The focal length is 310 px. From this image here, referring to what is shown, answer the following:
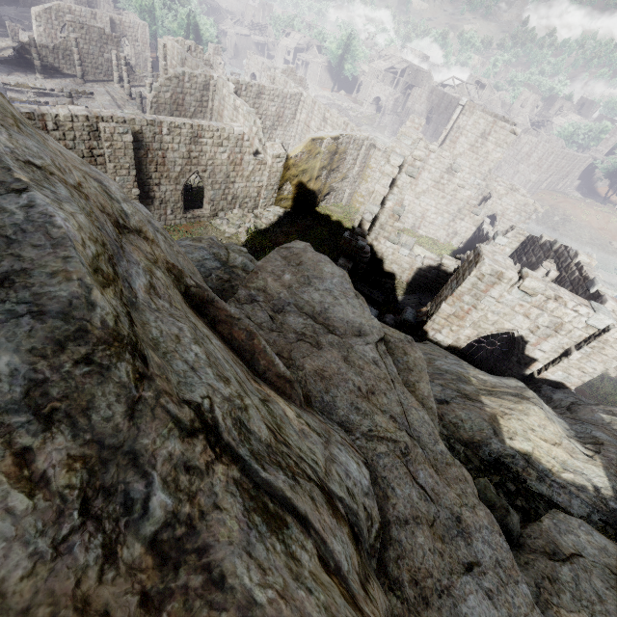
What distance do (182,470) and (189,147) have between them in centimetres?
2080

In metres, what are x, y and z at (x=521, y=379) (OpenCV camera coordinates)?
(8.72, 2.91, 12.66)

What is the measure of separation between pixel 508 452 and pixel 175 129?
20258 millimetres

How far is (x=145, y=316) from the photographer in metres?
1.87

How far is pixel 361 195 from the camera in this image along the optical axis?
96.5 feet

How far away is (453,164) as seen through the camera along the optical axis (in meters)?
25.5

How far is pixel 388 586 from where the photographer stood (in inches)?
91.7

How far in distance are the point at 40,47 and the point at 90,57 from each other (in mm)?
4272

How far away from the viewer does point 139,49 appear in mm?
45250

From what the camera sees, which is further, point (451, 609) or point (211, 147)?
point (211, 147)

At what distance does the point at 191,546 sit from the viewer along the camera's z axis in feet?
3.61

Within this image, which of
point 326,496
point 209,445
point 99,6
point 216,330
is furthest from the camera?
point 99,6

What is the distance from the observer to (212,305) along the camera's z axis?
128 inches

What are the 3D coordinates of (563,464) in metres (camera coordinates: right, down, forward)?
(4.98, 3.04, 6.02)

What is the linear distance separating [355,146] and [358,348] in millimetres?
26474

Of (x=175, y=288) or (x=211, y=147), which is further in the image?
(x=211, y=147)

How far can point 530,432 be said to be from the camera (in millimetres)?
6215

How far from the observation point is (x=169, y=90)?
23.8m

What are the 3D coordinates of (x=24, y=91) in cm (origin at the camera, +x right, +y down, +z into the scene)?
(-2663, -2039, 2894)

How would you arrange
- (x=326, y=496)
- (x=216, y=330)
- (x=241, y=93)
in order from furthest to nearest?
1. (x=241, y=93)
2. (x=216, y=330)
3. (x=326, y=496)

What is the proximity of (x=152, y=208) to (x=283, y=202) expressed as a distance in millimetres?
10252

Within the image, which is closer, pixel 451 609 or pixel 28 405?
pixel 28 405

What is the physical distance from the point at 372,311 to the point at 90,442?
13.1 m
